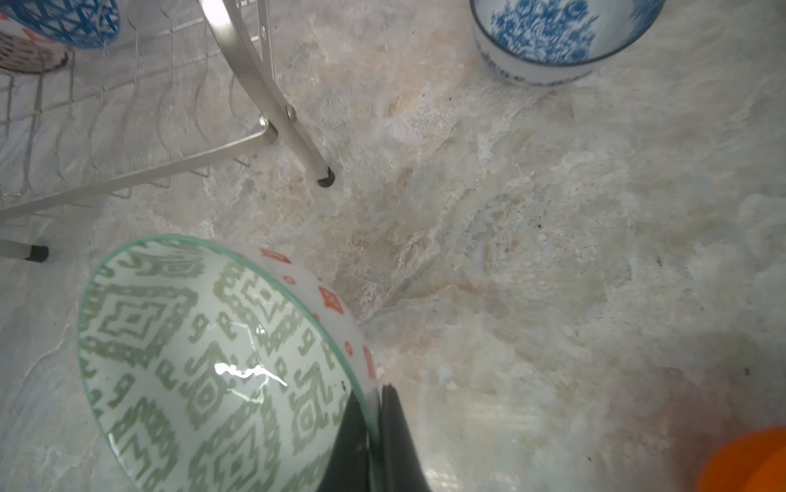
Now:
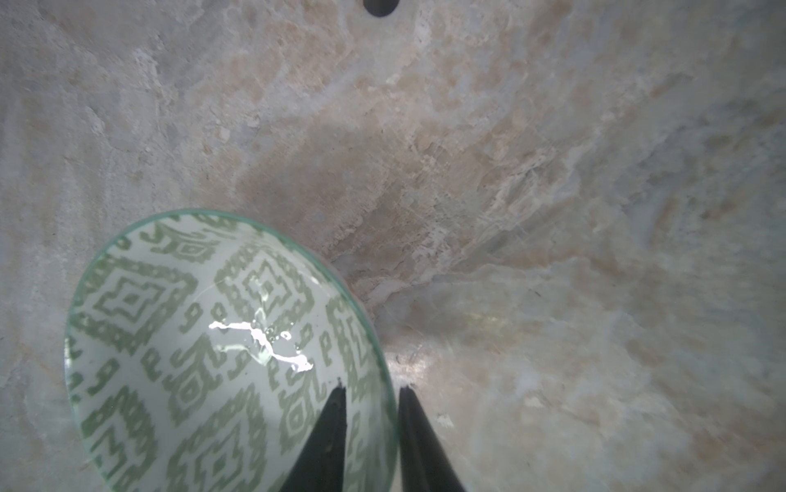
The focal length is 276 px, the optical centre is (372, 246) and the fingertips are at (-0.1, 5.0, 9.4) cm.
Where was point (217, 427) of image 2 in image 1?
[234, 429]
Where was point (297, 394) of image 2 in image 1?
[305, 396]
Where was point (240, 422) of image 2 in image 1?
[255, 423]
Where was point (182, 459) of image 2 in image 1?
[202, 460]
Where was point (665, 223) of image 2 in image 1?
[488, 258]
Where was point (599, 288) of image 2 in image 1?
[467, 301]
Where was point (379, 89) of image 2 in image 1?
[330, 218]
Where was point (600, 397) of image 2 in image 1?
[490, 372]
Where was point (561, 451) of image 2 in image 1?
[479, 420]
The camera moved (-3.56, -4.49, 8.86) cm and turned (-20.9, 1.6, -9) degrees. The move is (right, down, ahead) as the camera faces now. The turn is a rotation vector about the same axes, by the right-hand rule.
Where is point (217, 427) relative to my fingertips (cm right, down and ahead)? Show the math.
Match in image 1: (234, 429)
Lens distortion: small
Without the rotation = (234, 429) rotated by (20.9, -1.6, 9) degrees = (227, 290)
Disparity in y = 290 - 427 = -137 px
Pixels from centre = 290 - 246 = 44 px
Depth = (focal length × move down - pixels from centre × move ahead) / disparity = (276 × (-4.49) - 44 × 8.86) / (-137) = (-1239.24 - 389.84) / (-137) = -1629.08 / (-137) = 11.9 cm
Right of the camera ≈ -6.7 cm
Down from the camera ≈ 7.3 cm
Offset = (right, down, depth) - fingertips = (-6.7, 7.3, 11.9) - (-0.1, 5.0, 9.4) = (-6.6, 2.3, 2.5) cm
Is that point where the fingertips would close? no
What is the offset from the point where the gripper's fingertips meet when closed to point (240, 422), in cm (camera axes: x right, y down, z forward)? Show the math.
Match in image 1: (255, 423)
Lens distortion: small
Without the rotation = (255, 423) rotated by (20.9, -1.6, 9) degrees = (246, 288)
Disparity in y = 288 - 422 = -134 px
Pixels from centre = 288 - 246 = 42 px
Depth = (focal length × move down - pixels from centre × move ahead) / disparity = (276 × (-4.49) - 42 × 8.86) / (-134) = (-1239.24 - 372.12) / (-134) = -1611.36 / (-134) = 12.0 cm
Right of the camera ≈ -5.7 cm
Down from the camera ≈ 7.2 cm
Offset = (right, down, depth) - fingertips = (-5.7, 7.2, 12.0) - (-0.1, 5.0, 9.4) = (-5.6, 2.2, 2.6) cm
Is that point where the fingertips would close? no
